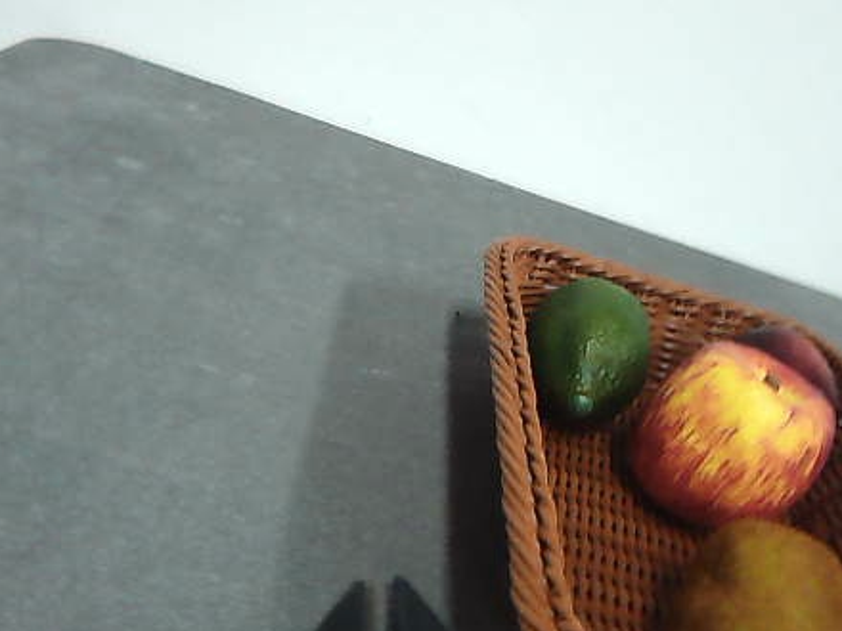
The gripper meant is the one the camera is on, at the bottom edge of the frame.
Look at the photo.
the green lime left/right from fingers	Right: 3 in.
TCP correction for the golden oval fruit	Right: 4 in and down: 3 in.
L/R offset from the fingertips to the red-yellow apple	Right: 5 in.
the red-yellow apple forward separation from the gripper tips along the approach axis	8 in.
tool tip to the golden oval fruit along axis	4 in.
the green lime approach depth from the gripper tips	10 in.
